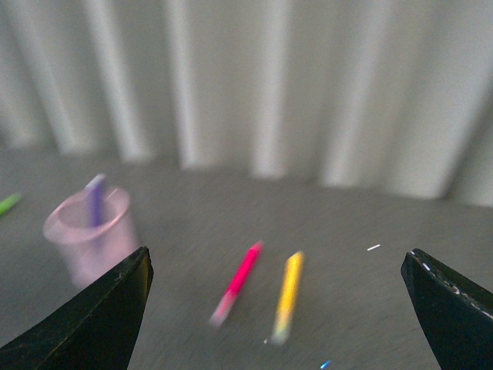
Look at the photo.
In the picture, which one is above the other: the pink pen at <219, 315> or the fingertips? the fingertips
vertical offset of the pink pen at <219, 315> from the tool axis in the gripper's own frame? 0.273 m down
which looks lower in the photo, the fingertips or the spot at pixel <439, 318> the spot at pixel <439, 318>
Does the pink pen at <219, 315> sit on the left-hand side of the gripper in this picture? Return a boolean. true
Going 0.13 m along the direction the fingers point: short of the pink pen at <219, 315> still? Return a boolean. true
